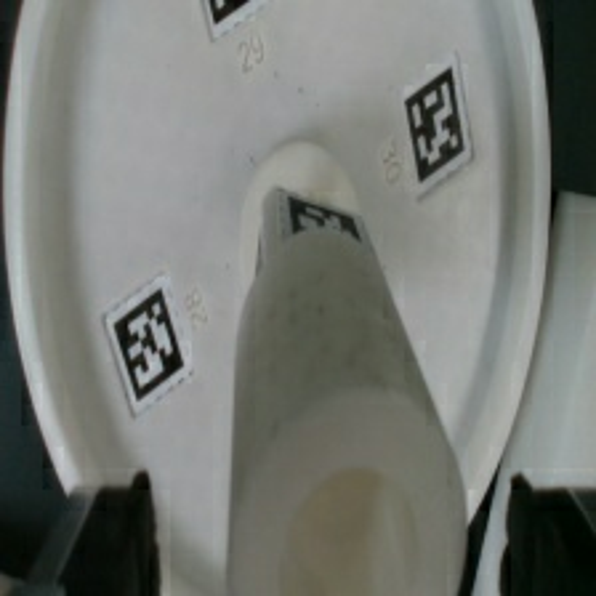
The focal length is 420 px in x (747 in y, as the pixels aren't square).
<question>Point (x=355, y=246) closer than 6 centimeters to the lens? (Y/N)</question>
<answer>N</answer>
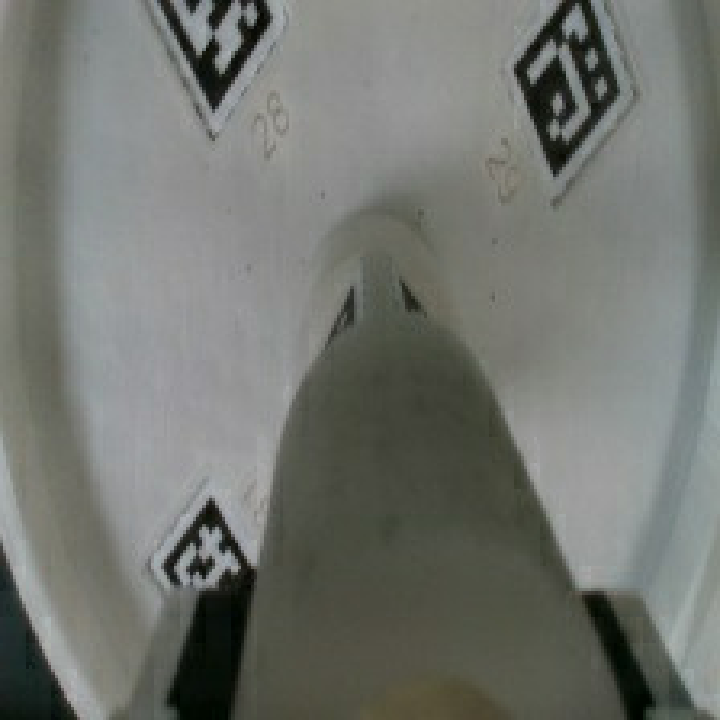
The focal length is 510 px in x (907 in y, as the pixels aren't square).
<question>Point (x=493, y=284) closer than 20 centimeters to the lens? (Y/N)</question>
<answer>Y</answer>
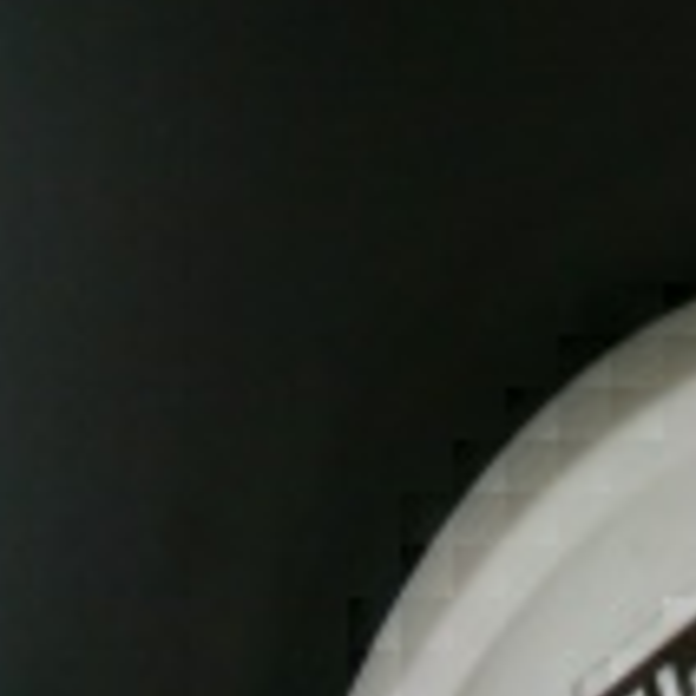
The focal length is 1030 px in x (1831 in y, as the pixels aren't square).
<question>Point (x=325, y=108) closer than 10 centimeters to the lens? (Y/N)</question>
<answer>N</answer>
